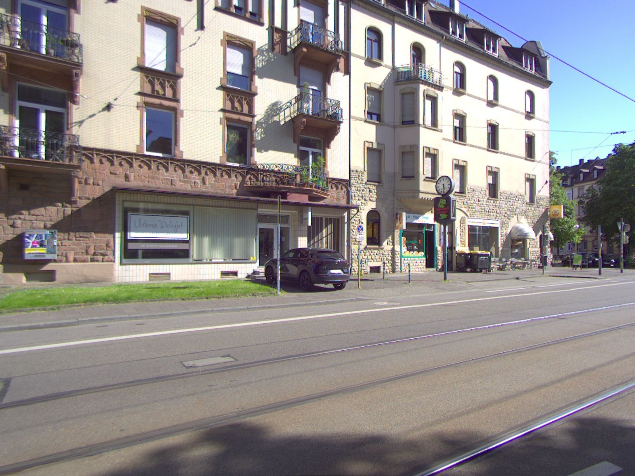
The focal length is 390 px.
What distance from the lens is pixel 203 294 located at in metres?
11.8

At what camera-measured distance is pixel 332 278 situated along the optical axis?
572 inches

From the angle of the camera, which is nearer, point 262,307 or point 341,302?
point 262,307

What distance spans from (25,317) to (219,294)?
4.82 meters

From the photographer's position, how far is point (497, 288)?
51.3 ft

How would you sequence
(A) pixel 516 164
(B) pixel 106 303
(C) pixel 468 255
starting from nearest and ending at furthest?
1. (B) pixel 106 303
2. (C) pixel 468 255
3. (A) pixel 516 164

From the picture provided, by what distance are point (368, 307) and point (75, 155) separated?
12.5m

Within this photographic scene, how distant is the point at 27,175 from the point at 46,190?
0.70m

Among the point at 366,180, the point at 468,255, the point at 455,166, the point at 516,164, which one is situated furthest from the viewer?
the point at 516,164

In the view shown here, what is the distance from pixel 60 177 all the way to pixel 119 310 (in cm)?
826

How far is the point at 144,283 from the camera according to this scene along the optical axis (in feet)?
41.2

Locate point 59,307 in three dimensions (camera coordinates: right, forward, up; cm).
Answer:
(-605, 927, -157)

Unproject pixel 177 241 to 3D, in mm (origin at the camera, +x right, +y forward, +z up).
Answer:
(-5975, 16843, -134)

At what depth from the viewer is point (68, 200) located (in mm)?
14770

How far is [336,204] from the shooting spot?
21.3 meters

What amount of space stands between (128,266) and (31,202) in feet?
12.7

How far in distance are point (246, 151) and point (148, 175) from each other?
183 inches

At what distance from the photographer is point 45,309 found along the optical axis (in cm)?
899

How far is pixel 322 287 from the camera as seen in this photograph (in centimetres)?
1403

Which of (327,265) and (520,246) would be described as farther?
(520,246)

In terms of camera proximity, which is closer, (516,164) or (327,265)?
(327,265)

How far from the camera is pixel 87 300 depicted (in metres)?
10.1

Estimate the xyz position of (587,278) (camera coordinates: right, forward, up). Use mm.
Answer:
(14457, 20582, -2079)
